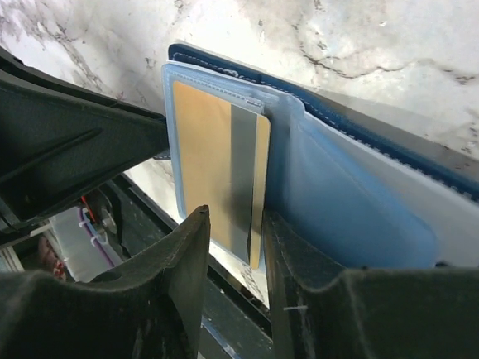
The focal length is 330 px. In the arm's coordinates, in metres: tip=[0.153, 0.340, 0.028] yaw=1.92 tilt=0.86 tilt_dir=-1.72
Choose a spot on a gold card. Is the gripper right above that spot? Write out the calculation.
Gold card: at (222, 136)
Where the gripper would land: (238, 212)
Gap right in the image: about -0.006 m
Gap up in the image: about 0.036 m
Image right, in the arm's axes = (cos(yaw), sin(yaw)) = (cos(1.92), sin(1.92)) = (-0.342, 0.940)
Image up, in the arm's axes = (-sin(yaw), cos(yaw)) = (-0.940, -0.342)
Move = gap right * image right + gap up * image up = -0.006 * (-0.342, 0.940) + 0.036 * (-0.940, -0.342) = (-0.032, -0.018) m
Goal = tip + move = (0.153, 0.340) + (-0.032, -0.018) = (0.121, 0.322) m
Distance to move = sqrt((-0.032)^2 + (-0.018)^2) = 0.037 m
Lined up (within 0.02 m)? 0.037 >= 0.02, so no
